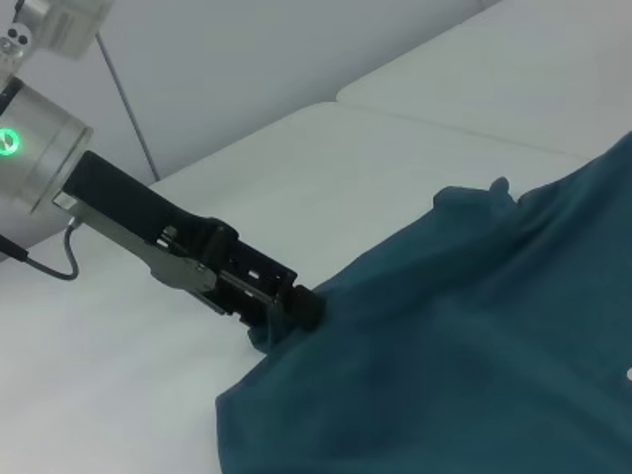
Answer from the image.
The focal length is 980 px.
Tell me the distance from the camera to point (x=616, y=102).
Options: 71.0 centimetres | 334.0 centimetres | 724.6 centimetres | 154.0 centimetres

71.0 centimetres

Check whether the distance from the camera to point (x=579, y=160) exceeds 96 centimetres.
Options: No | Yes

No

Point (x=606, y=193) — depth?
Options: 30.4 centimetres | 116.0 centimetres | 15.6 centimetres | 59.4 centimetres

59.4 centimetres

Of point (x=235, y=468) and point (x=411, y=178), which is a longer way from the camera?
Options: point (x=235, y=468) | point (x=411, y=178)

point (x=411, y=178)

